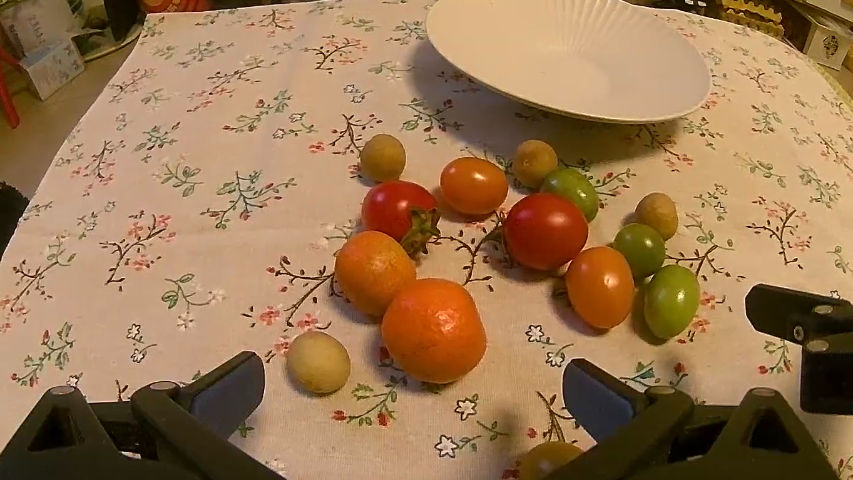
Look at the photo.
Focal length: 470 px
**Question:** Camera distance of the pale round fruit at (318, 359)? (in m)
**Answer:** Seen from the camera, the pale round fruit at (318, 359) lies at a depth of 0.182 meters.

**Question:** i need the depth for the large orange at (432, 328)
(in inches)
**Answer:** Measured from the camera, the large orange at (432, 328) is 6.7 inches away.

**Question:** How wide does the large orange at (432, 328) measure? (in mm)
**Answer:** A gripper closing on the large orange at (432, 328) needs an opening of about 37 millimeters.

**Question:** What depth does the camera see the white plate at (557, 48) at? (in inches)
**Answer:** Seen from the camera, the white plate at (557, 48) lies at a depth of 13.4 inches.

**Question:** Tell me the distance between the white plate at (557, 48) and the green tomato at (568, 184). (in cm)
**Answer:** The segment joining the white plate at (557, 48) and the green tomato at (568, 184) has a length of 17.6 centimeters.

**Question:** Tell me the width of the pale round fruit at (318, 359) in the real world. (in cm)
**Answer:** A gripper closing on the pale round fruit at (318, 359) needs an opening of about 2.8 centimeters.

